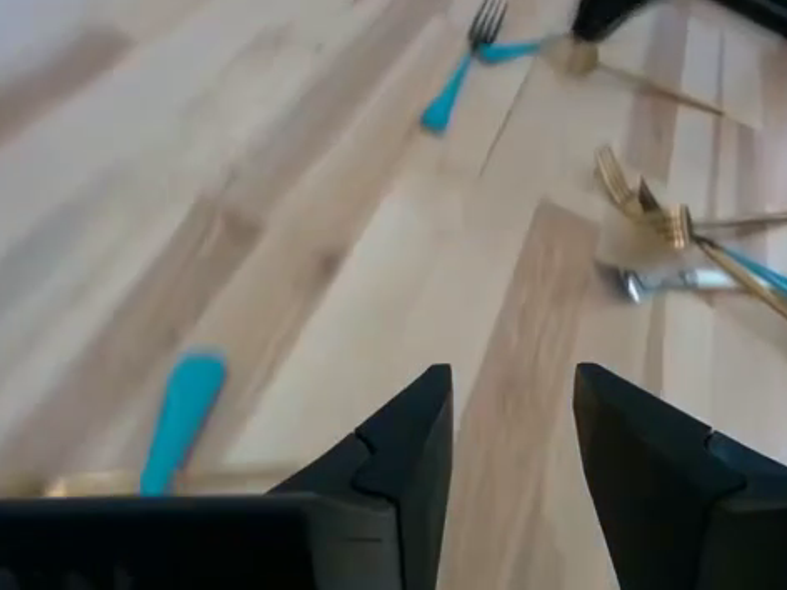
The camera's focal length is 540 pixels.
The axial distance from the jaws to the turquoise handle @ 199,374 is 11.0 cm.
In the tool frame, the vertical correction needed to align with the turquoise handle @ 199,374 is 5.6 cm down.
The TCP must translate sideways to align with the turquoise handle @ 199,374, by 12.6 cm left.
